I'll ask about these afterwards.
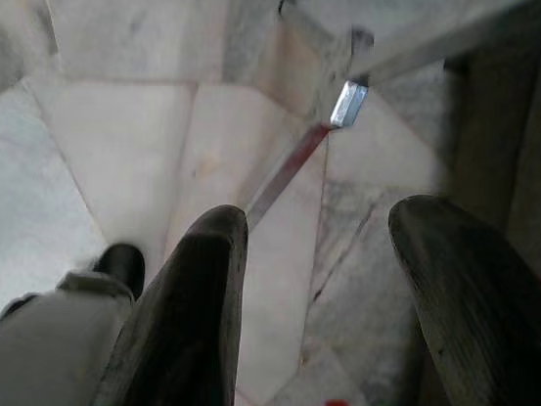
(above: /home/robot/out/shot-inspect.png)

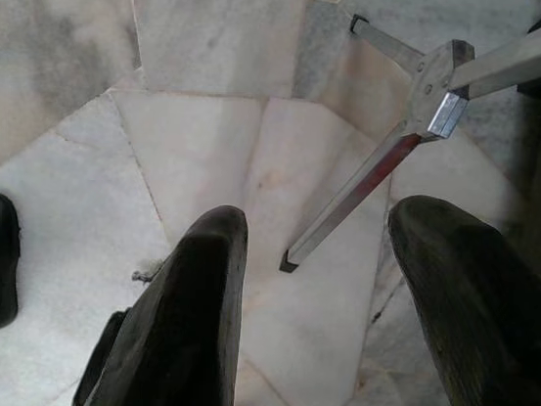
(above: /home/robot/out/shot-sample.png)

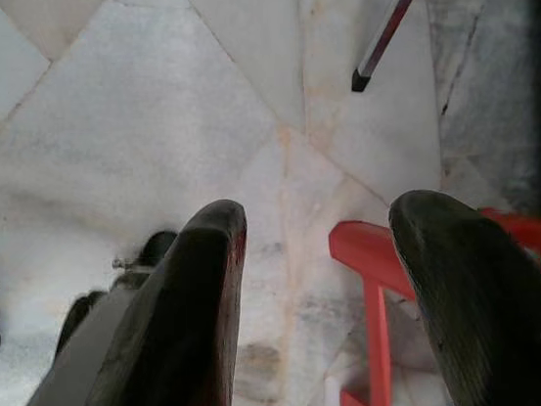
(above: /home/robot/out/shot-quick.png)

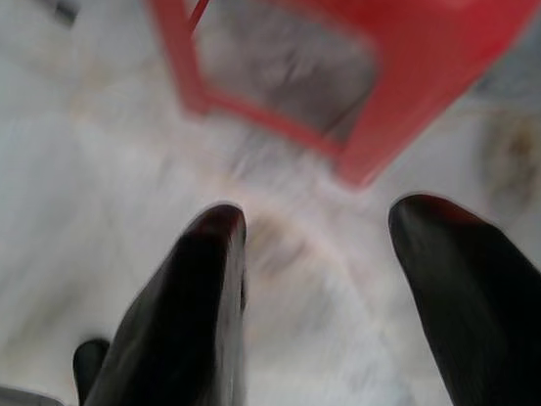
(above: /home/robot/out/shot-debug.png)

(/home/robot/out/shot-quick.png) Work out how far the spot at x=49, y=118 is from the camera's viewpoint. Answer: Somewhere near 0.57 m.
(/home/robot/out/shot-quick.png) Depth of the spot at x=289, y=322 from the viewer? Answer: The depth is 0.67 m.
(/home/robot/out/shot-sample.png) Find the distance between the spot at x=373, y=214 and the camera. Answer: Roughly 0.67 m from the viewpoint.
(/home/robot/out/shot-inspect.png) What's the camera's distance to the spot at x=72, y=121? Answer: The camera is 0.57 m from the spot at x=72, y=121.
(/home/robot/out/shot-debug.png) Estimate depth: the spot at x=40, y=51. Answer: 0.66 m, roughly.
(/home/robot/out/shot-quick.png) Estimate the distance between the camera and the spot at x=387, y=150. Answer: Looks like 0.70 m.
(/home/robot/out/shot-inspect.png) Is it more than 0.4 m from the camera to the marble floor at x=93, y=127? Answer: yes
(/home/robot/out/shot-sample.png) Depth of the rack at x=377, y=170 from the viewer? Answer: Close to 0.41 m.
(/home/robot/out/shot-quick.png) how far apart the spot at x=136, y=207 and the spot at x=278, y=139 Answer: Somewhere around 0.25 m.
